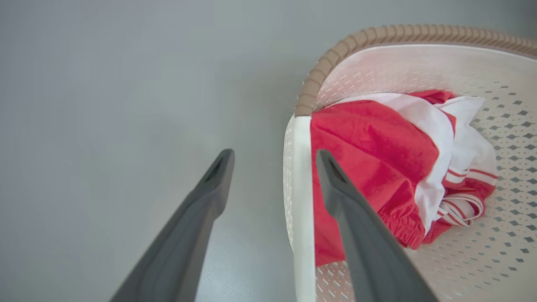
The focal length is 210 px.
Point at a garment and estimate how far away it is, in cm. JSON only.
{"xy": [396, 137], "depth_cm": 17.3}
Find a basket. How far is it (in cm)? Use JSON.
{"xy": [474, 62], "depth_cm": 16.3}
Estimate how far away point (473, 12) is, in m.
0.28
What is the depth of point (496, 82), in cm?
18.8
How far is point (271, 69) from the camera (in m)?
0.27
